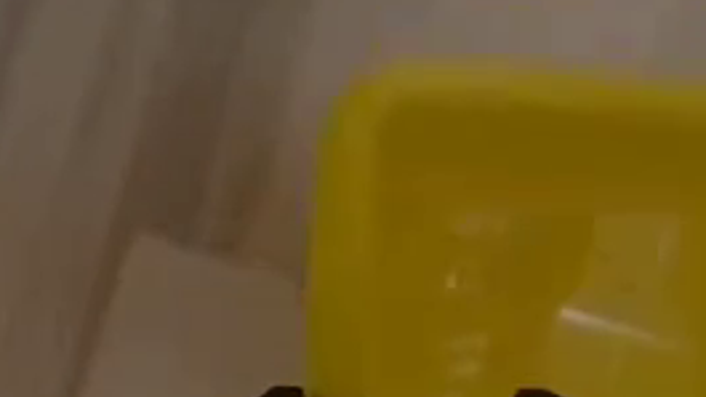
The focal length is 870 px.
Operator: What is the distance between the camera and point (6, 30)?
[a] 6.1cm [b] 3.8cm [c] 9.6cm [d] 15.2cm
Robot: d
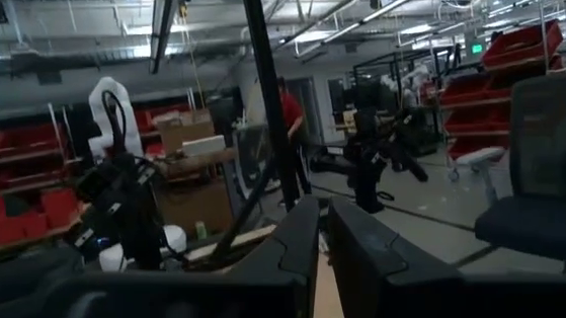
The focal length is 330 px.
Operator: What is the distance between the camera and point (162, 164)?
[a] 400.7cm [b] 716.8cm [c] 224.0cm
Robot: c
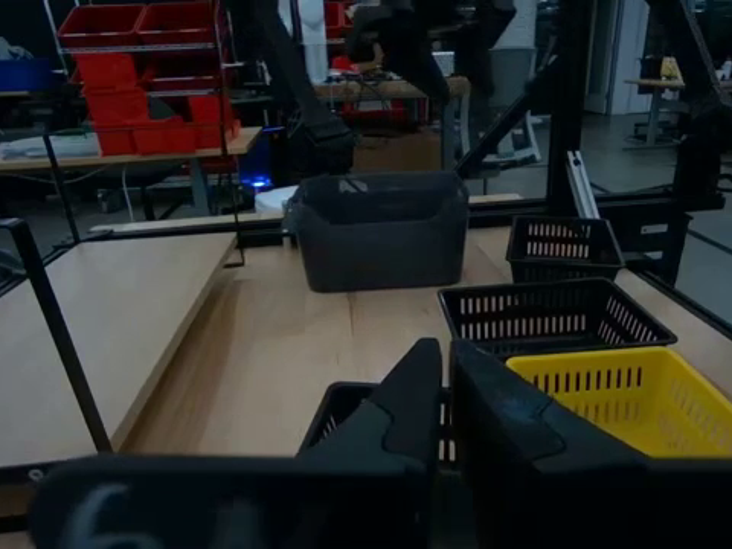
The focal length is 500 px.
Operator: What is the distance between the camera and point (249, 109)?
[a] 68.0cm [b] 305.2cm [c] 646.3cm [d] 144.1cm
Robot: b
